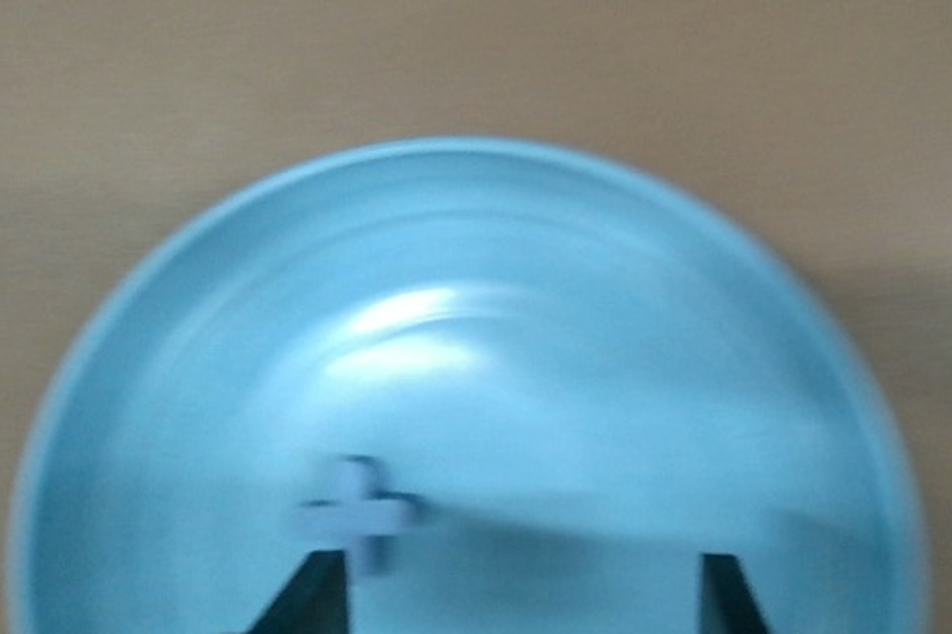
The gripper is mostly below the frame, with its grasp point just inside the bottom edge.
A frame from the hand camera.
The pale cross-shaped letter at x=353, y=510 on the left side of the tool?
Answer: Yep.
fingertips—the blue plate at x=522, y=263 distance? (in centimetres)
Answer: Estimated at 7.8 centimetres.
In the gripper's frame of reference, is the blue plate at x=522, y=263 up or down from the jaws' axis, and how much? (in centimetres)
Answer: Shift 7.2 centimetres up.
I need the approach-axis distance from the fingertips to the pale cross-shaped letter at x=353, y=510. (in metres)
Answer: That'd be 0.025 metres.
